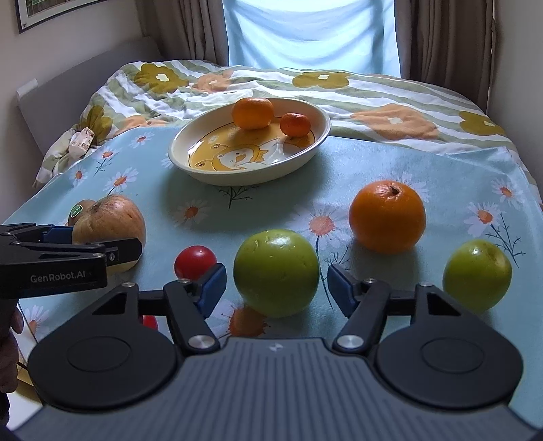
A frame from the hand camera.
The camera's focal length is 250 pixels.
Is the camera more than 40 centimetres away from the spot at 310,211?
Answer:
No.
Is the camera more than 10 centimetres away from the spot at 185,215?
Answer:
Yes.
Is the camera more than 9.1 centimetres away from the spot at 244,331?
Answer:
Yes.
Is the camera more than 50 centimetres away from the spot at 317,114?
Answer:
No.
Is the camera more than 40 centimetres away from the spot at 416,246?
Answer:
No.
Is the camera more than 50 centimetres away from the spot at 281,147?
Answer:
No.
